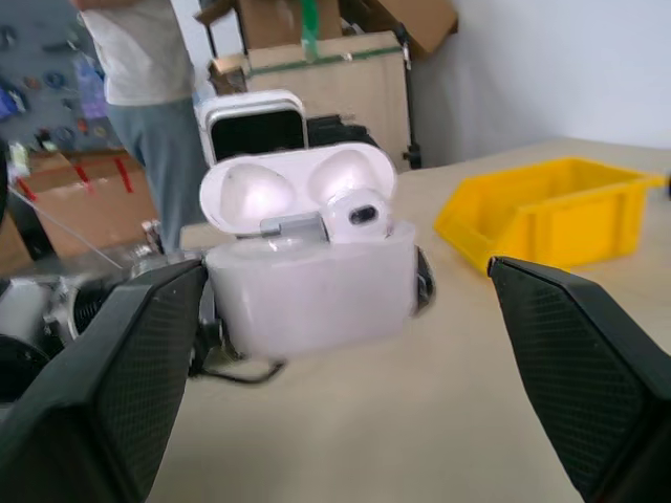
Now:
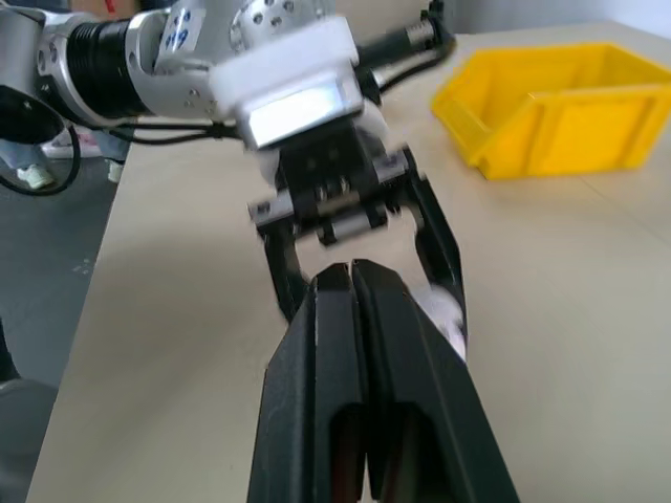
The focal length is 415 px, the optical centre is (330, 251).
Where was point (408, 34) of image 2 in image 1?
moved
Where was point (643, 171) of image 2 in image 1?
[638, 254]
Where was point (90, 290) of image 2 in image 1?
hidden
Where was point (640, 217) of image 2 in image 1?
[650, 294]
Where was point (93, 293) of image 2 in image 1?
hidden
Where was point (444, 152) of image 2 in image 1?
[455, 266]
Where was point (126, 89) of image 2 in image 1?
moved
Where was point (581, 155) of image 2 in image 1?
[578, 249]
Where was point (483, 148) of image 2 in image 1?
[491, 256]
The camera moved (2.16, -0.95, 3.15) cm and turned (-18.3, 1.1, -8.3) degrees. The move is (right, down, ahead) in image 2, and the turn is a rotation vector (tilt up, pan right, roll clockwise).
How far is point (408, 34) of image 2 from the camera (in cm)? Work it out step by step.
Same point in image 1: it moved, so can't triangulate
Depth ≈ 16.9 cm
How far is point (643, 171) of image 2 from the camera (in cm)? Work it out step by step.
Same point in image 1: (638, 254)
Lens distortion: small
With the camera's turn undone = (638, 254) rotated by (18.3, -1.1, 8.3) degrees = (641, 165)
Disparity in y = 165 − 171 = -6 px, too small to triangulate
Depth ≈ 37.3 cm
